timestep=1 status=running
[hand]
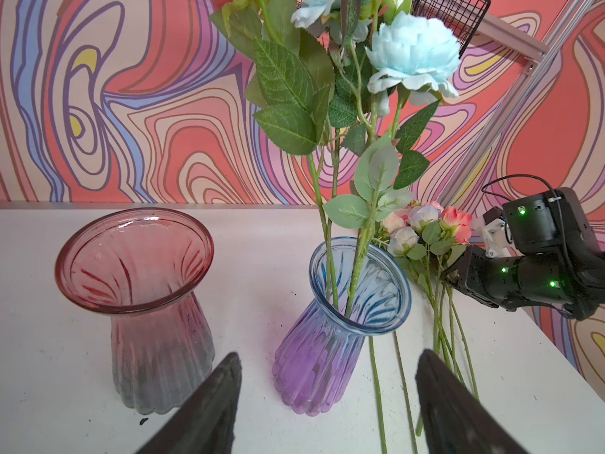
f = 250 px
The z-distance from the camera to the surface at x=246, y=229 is 56.0 centimeters.
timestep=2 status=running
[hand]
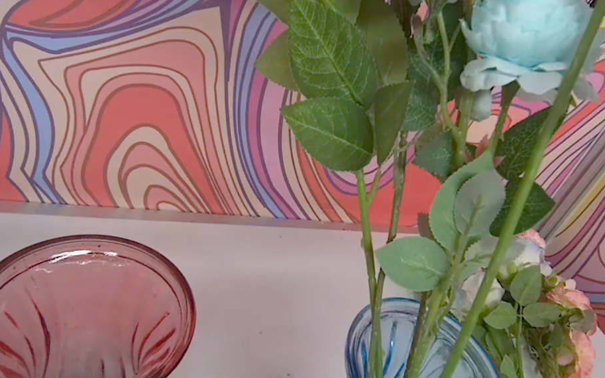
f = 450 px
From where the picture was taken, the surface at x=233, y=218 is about 65.5 centimeters away.
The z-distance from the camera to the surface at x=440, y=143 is 23.1 centimeters.
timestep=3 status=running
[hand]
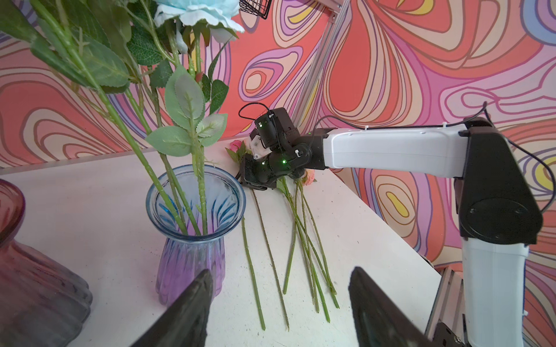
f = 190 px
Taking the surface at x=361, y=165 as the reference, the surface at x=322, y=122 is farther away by 50.8 centimeters.
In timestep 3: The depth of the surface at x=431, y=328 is 43.3 centimeters.
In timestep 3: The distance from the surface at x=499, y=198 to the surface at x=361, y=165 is 15.3 centimeters.
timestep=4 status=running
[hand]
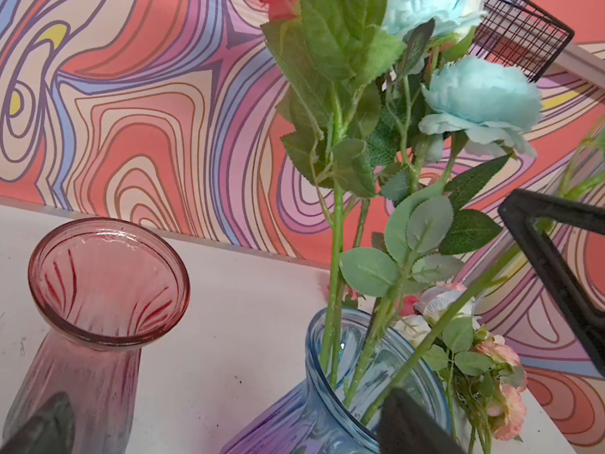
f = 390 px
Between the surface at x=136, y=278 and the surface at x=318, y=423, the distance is 15.3 centimeters.
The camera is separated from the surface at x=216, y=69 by 52.0 centimeters.
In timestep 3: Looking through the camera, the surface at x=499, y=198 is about 21.4 centimeters away.
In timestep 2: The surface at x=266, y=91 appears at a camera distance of 57.4 centimeters.
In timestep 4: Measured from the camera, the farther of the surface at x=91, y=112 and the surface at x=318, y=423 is the surface at x=91, y=112.
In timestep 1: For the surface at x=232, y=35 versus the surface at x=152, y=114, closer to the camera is the surface at x=232, y=35.
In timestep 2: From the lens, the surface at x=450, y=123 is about 23.1 centimeters away.
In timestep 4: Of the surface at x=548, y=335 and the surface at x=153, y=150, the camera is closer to the surface at x=153, y=150.
